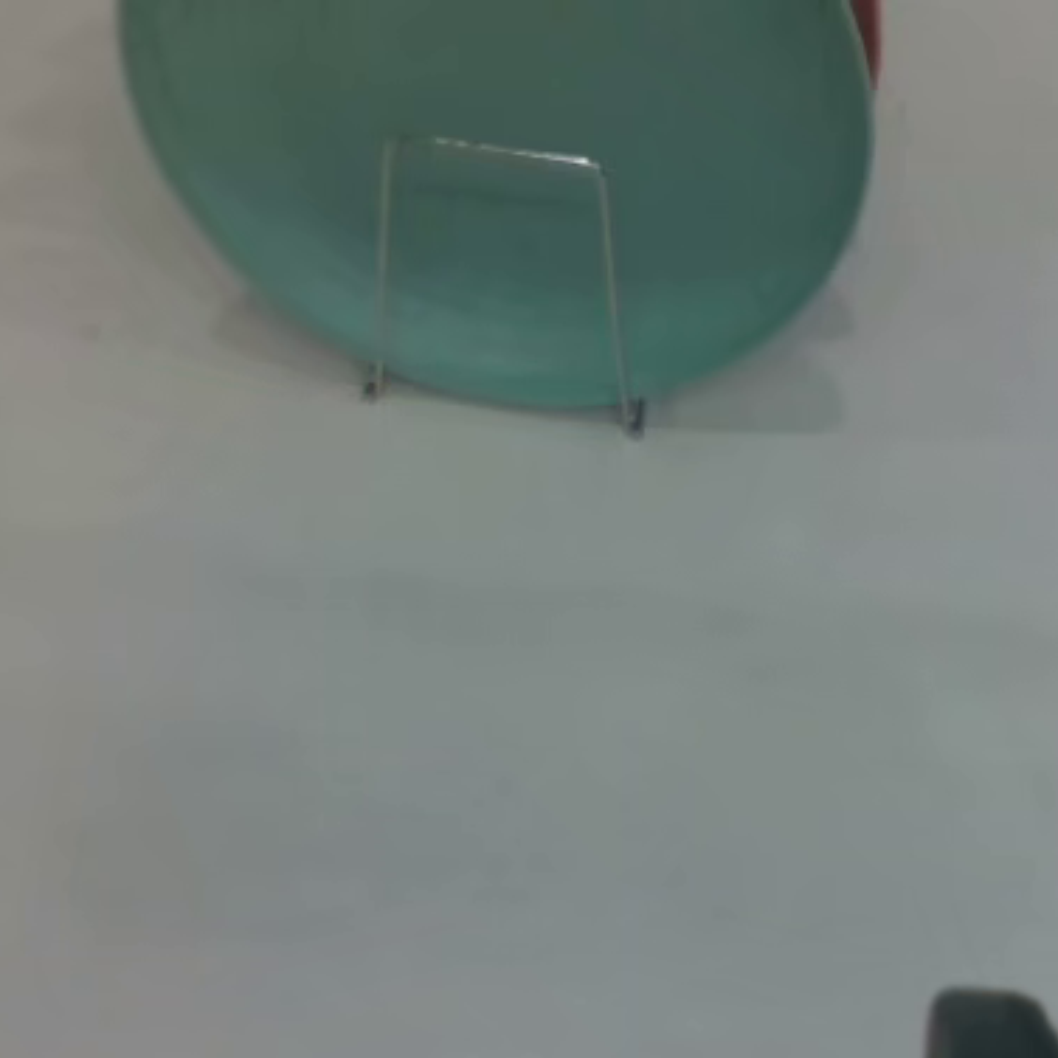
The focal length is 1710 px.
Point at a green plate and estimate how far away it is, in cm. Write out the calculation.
Location: (724, 113)
Edges: (187, 204), (859, 204)
Span in the image = 859 − 187 = 672 px
Real span ≈ 20.3 cm
Distance = focal length × real span / span in the image = 1710 × 20.3 / 672 = 51.7 cm
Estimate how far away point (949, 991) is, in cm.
45.1
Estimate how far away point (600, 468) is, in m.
0.540
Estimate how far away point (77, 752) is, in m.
0.478
